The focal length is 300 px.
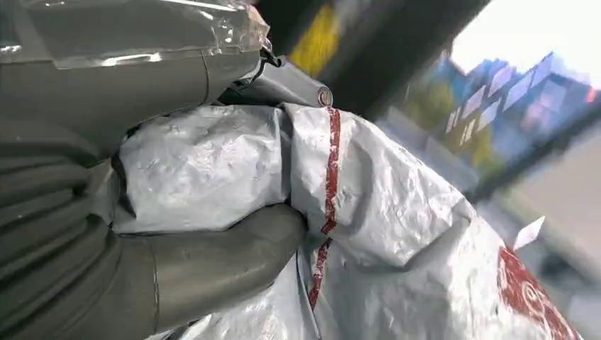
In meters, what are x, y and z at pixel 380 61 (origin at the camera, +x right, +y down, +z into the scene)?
(0.056, -0.082, 0.223)

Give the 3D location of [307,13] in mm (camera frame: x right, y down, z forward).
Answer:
(2, -115, 219)

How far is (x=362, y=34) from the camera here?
217mm

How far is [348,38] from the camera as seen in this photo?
0.221 meters

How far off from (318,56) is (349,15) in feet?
0.118

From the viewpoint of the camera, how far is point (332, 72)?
236mm

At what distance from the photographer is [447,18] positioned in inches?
7.87

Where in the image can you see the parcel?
(397, 205)

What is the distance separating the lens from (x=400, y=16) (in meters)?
0.206

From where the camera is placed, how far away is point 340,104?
248mm

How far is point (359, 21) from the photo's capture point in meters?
0.213

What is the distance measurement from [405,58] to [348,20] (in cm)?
4.9

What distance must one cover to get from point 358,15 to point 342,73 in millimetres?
42

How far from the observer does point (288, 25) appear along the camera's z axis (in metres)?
0.227

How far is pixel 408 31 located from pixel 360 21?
1.34 inches
